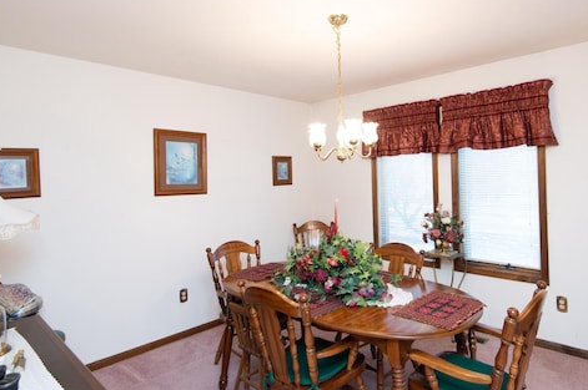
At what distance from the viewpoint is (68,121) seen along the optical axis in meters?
3.06

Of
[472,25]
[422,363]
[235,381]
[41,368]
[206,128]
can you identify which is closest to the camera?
[41,368]

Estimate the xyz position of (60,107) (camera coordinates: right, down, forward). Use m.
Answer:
(-1.74, -0.66, 3.02)

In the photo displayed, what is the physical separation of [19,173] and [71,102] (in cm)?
63

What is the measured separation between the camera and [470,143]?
3.27 metres

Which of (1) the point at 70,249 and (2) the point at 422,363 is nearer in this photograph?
(2) the point at 422,363

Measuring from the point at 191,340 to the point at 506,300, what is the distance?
2.85m

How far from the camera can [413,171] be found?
12.6ft

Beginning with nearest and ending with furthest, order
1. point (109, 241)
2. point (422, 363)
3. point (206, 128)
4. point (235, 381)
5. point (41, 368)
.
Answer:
point (41, 368) < point (422, 363) < point (235, 381) < point (109, 241) < point (206, 128)

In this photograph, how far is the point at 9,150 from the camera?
2.83 m

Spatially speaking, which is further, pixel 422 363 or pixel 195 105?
pixel 195 105

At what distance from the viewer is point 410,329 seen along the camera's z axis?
5.91 ft

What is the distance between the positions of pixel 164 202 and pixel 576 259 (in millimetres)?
3500

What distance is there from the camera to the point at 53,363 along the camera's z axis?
1.48 meters

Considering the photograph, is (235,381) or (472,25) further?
(235,381)

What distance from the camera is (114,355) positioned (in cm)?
330

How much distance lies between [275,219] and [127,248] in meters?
1.63

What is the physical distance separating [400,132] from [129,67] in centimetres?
257

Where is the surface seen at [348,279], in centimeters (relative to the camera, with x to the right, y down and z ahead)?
(33, 49, 222)

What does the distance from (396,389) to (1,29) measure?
3086 millimetres

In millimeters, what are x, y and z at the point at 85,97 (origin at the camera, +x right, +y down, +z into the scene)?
(-1620, -771, 3133)

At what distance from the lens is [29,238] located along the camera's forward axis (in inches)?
115

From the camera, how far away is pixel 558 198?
2872mm
